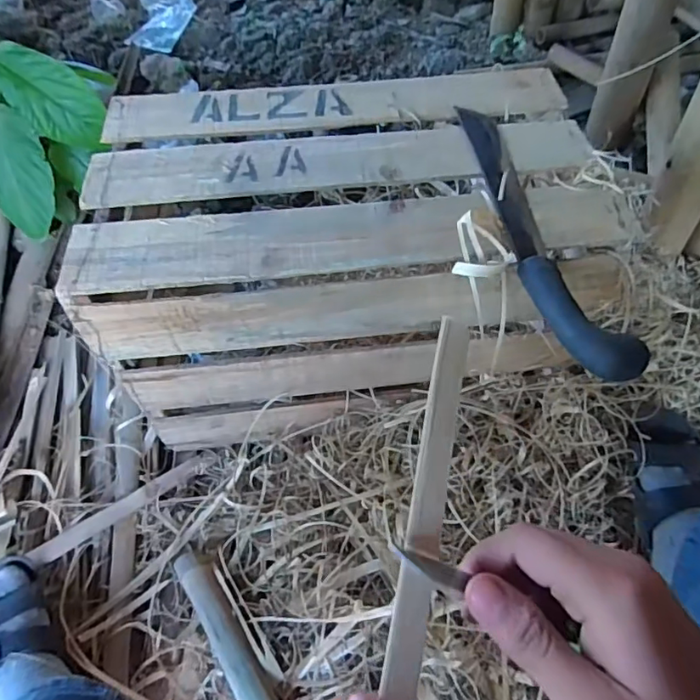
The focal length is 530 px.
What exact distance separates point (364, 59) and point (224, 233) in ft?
3.583

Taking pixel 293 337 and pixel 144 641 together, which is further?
pixel 144 641

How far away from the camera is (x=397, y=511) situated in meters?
0.625

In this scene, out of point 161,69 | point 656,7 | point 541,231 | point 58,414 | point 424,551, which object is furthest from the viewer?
point 161,69

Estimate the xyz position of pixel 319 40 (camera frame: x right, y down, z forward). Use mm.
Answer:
(-83, -852, 1460)

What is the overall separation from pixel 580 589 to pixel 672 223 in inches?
30.69

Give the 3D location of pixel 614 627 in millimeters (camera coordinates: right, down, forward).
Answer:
(95, 100, 190)

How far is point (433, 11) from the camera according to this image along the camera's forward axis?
1545 mm

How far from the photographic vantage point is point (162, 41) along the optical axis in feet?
4.713

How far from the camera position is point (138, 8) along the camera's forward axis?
152.2cm

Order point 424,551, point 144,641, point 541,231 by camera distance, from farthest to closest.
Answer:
point 144,641 → point 541,231 → point 424,551

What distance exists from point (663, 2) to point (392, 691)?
1.225 m

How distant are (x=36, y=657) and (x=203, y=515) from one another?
0.770 ft

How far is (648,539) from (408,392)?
1.140ft

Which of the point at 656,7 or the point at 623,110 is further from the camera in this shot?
the point at 623,110

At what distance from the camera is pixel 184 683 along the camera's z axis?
0.650m

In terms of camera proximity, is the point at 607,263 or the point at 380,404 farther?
the point at 380,404

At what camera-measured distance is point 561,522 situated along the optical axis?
651 millimetres

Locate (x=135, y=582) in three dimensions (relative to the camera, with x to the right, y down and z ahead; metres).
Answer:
(-0.283, 0.307, 0.701)

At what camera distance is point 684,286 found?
31.82 inches

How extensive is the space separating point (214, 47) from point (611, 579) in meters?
1.613

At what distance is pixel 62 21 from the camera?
1.494 meters

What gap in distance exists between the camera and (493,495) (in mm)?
635
